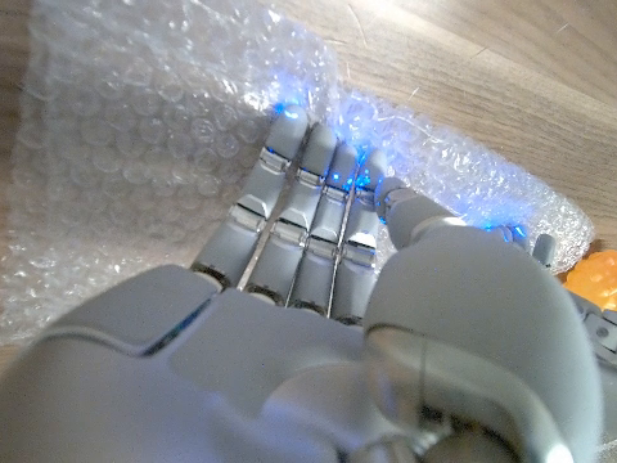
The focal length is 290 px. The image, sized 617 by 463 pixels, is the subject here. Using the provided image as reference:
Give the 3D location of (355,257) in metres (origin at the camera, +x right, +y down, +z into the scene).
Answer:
(0.019, 0.010, 0.112)

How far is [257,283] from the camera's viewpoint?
100mm

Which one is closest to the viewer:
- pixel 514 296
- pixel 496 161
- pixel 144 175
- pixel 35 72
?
pixel 514 296

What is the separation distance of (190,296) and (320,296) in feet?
0.155

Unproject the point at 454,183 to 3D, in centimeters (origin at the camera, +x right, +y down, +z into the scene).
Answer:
(7.9, -2.4, 14.9)

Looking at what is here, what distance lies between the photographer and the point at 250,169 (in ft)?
0.439

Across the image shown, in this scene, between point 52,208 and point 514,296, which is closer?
point 514,296

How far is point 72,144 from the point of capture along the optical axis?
11.8 centimetres

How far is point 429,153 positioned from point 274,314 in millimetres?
111

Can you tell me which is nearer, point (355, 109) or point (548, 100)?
point (355, 109)

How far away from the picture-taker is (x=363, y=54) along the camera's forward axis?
0.117 meters

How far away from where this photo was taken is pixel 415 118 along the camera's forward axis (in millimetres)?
133

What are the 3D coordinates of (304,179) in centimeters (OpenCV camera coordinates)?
(-0.1, -1.9, 11.7)

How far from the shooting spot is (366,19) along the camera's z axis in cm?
11.1

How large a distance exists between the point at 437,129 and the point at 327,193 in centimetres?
6.8

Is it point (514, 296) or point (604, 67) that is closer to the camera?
point (514, 296)

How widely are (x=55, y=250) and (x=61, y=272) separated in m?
0.013

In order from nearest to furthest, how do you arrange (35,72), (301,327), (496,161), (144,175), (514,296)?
(514,296) < (301,327) < (35,72) < (144,175) < (496,161)

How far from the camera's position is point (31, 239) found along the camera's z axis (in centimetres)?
13.7

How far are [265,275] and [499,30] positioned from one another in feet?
0.453

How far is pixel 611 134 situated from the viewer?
163 mm

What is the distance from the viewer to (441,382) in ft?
0.146

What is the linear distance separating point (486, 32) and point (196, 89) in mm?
123
